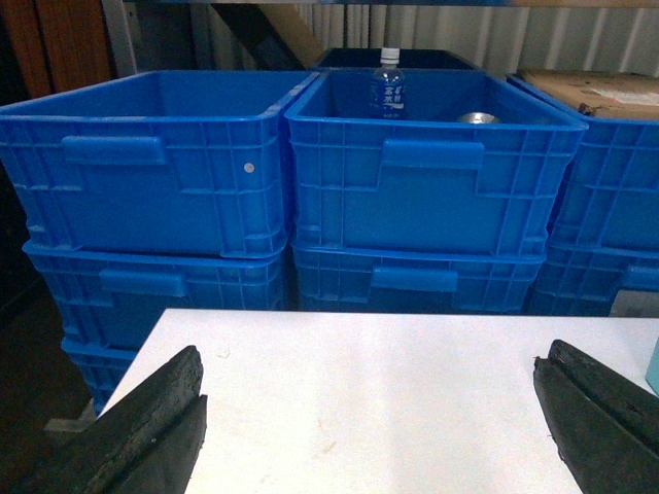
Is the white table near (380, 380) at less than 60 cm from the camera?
Yes
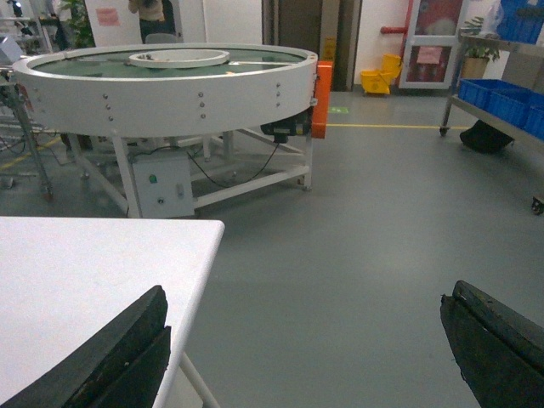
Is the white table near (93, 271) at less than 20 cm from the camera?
No
